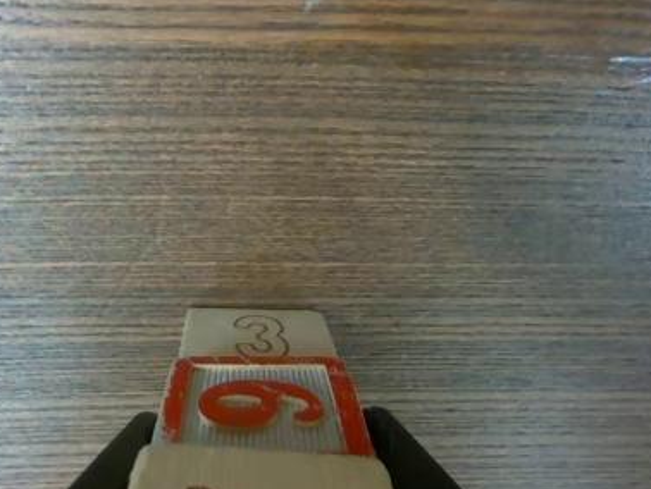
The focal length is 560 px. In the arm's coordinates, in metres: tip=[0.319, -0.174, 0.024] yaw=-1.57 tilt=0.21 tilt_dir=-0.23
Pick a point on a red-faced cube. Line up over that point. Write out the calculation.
Red-faced cube: at (266, 403)
Where the gripper would land: (253, 348)
Offset right in the image: about 0.000 m
Offset up in the image: about 0.014 m, ignoring height (the point only appears below the landing spot because of the viewpoint)
Image right, in the arm's axes = (cos(yaw), sin(yaw)) = (cos(-1.57), sin(-1.57)) = (0.001, -1.000)
Image up, in the arm's axes = (-sin(yaw), cos(yaw)) = (1.000, 0.001)
Move = offset right * image right + offset up * image up = 0.000 * (0.001, -1.000) + 0.014 * (1.000, 0.001) = (0.014, 0.000) m
New position = tip + move = (0.319, -0.174) + (0.014, 0.000) = (0.333, -0.174) m
Length of the move = sqrt(0.014^2 + 0.000^2) = 0.014 m
Lined up to begin with (within 0.02 m)? 0.014 < 0.02, so yes
